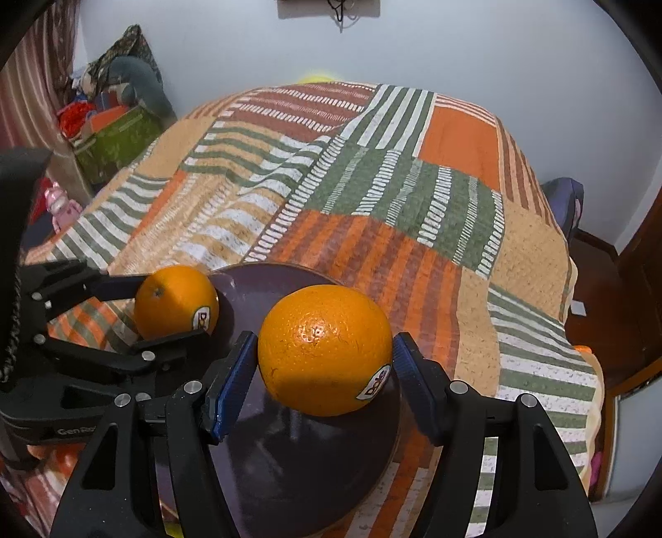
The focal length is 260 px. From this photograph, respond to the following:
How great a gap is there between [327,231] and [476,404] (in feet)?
0.58

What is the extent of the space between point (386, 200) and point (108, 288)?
0.792ft

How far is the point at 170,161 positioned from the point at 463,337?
416 mm

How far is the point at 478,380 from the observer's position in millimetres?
135

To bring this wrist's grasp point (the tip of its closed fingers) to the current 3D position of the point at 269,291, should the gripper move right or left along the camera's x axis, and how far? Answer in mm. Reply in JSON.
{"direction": "left", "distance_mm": 39}

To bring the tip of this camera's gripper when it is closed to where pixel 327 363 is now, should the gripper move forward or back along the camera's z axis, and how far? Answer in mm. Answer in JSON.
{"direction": "back", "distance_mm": 30}

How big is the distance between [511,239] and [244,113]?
385 mm

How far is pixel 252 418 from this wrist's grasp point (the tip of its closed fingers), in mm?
69

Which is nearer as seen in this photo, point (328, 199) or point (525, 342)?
point (525, 342)

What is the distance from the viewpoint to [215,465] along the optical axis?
11.3 cm

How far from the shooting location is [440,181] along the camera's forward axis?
23.6cm

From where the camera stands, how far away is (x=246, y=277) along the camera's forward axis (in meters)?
0.18

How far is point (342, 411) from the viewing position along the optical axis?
110mm

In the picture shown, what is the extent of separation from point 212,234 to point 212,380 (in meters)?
0.17

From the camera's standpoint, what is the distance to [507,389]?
12.7cm

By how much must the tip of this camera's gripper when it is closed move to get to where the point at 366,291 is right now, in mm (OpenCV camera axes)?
(33, -23, 74)

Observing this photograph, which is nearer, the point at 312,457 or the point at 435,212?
the point at 312,457

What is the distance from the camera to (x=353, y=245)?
20.8 cm

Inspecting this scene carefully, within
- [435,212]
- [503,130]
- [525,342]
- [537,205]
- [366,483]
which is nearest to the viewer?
[366,483]

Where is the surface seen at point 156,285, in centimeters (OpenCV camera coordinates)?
(-10.7, 0.7, 13.8)

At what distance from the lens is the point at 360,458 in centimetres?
10.8

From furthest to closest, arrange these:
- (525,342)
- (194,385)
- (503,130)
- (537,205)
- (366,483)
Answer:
(503,130) > (537,205) > (525,342) > (366,483) > (194,385)

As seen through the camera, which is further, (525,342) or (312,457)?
(525,342)

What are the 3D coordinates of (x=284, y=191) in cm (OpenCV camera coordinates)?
(-3.9, -8.2, 24.4)

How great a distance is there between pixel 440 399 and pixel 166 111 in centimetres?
161.1

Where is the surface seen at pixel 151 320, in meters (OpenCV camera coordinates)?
(-0.107, 0.029, 0.131)

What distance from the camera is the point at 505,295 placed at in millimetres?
207
